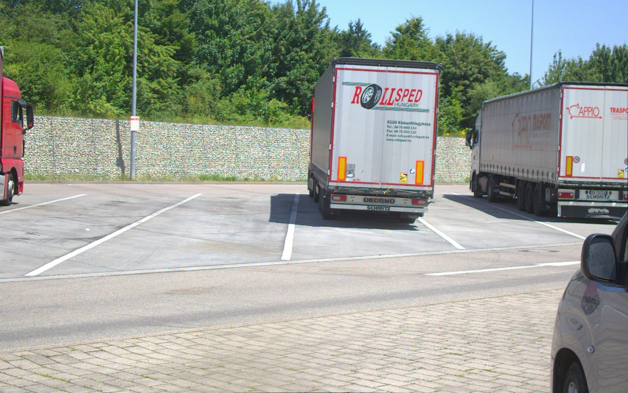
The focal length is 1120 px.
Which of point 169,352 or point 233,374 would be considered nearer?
point 233,374

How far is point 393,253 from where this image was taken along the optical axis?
68.8ft

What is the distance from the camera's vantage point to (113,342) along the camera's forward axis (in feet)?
31.0

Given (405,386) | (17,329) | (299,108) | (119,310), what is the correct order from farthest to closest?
(299,108), (119,310), (17,329), (405,386)

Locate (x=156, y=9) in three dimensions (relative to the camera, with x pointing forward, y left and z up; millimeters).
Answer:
(55206, 7644, 8971)

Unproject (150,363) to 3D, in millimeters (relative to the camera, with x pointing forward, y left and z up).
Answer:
(7970, 1149, -1206)

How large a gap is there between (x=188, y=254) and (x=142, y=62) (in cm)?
3426

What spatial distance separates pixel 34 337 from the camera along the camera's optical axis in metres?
9.63

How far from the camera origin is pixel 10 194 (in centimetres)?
2860

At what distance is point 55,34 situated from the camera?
171 ft

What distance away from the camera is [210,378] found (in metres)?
7.46

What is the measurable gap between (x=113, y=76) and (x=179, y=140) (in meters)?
4.20

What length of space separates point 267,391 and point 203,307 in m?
5.10

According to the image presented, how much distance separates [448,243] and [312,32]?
125 ft

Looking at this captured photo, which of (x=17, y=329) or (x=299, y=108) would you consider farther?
(x=299, y=108)

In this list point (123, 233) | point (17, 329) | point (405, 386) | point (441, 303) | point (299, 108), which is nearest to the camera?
point (405, 386)

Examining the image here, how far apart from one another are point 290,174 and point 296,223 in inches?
1087

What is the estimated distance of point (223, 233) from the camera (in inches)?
927

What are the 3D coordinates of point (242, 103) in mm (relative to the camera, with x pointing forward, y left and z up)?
(56473, 3509, 4441)

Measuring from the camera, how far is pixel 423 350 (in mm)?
8774

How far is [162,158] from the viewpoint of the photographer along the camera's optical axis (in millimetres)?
49586

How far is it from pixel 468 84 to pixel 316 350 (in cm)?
6389
